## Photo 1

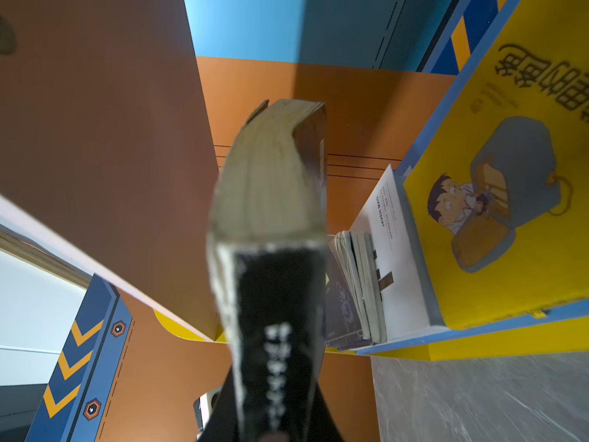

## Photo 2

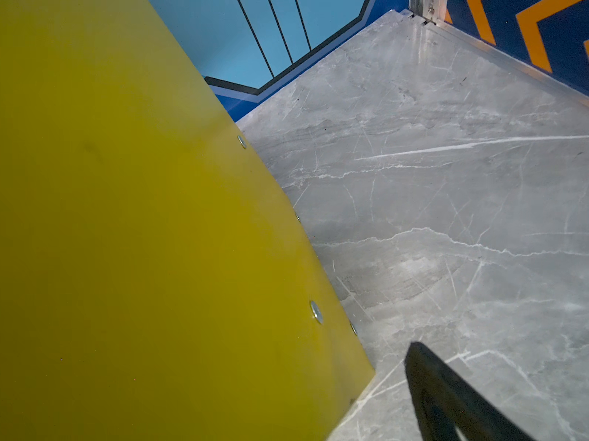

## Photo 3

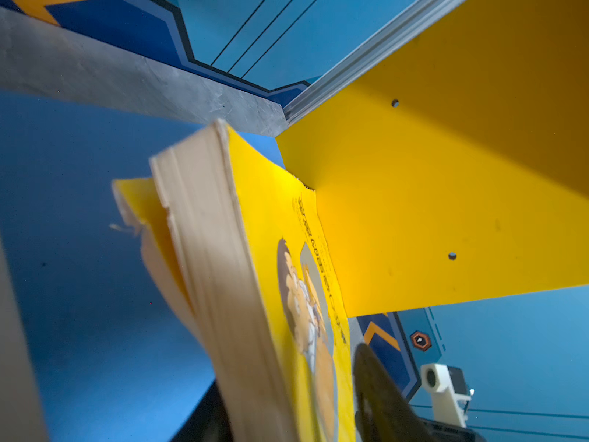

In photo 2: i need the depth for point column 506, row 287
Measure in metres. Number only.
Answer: 0.213
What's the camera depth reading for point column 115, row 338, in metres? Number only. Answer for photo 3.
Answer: 0.118
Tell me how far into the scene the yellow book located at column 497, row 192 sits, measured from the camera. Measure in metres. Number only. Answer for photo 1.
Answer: 0.180
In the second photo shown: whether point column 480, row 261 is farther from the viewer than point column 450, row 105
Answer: no
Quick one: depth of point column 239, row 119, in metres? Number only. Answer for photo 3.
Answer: 0.474
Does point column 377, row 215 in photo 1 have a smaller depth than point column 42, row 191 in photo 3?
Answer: no
